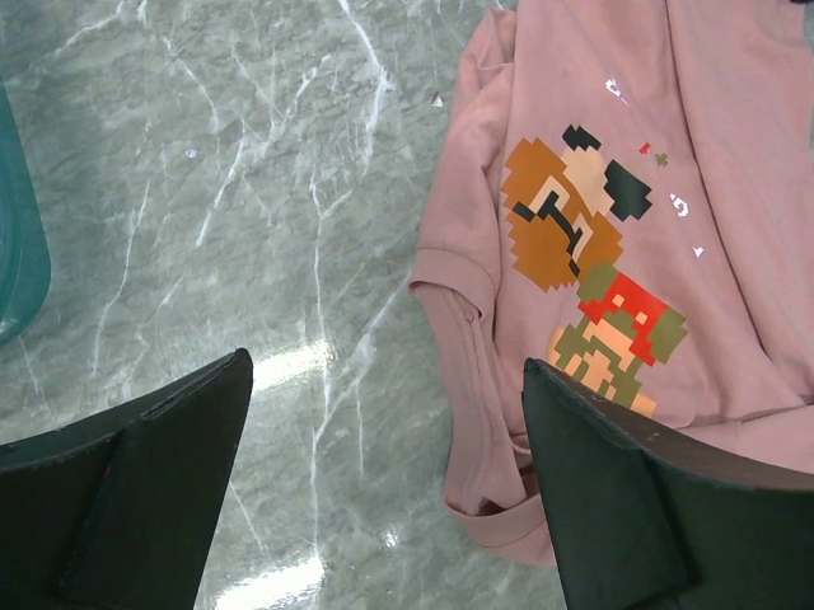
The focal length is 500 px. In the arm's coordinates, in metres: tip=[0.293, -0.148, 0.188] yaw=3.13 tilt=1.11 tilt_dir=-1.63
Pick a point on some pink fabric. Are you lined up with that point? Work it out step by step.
Pink fabric: pixel (700, 83)
Going straight down, the gripper lands at: (371, 397)
Error right in the picture: about 0.247 m
Error up in the picture: about 0.242 m
Picture right, in the arm's axes = (cos(yaw), sin(yaw)) = (cos(3.13), sin(3.13)) = (-1.000, 0.012)
Picture up, in the arm's axes = (-sin(yaw), cos(yaw)) = (-0.012, -1.000)
Move = error right * picture right + error up * picture up = 0.247 * (-1.000, 0.012) + 0.242 * (-0.012, -1.000) = (-0.250, -0.239) m
Target = tip + move = (0.293, -0.148) + (-0.250, -0.239) = (0.043, -0.387) m
Length of the move = sqrt((-0.250)^2 + (-0.239)^2) = 0.346 m
Lined up (within 0.02 m)? 0.346 >= 0.02, so no
